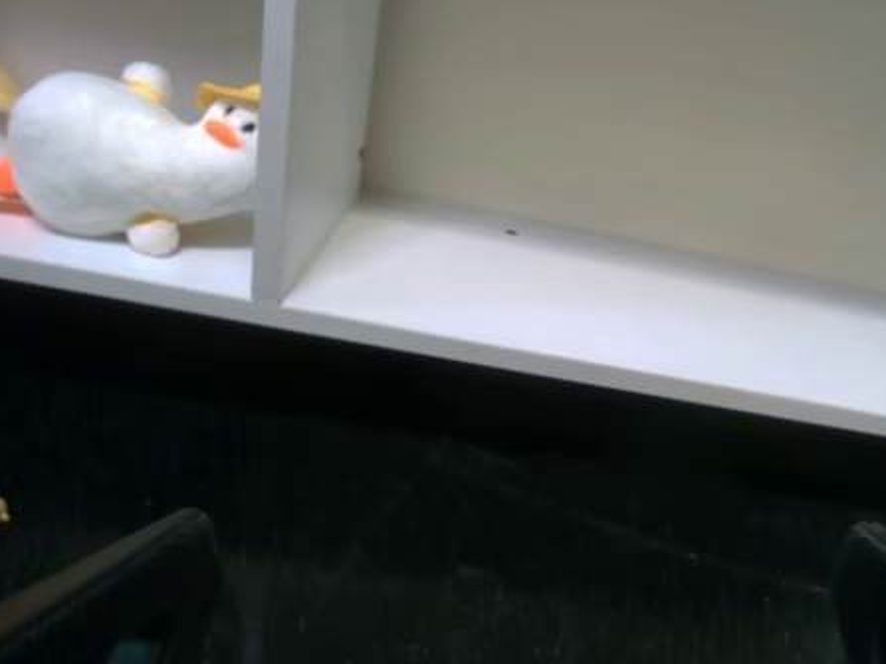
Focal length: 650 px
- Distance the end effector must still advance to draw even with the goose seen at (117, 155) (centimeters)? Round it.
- 21 cm
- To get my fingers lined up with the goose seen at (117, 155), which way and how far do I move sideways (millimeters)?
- 188 mm to the left
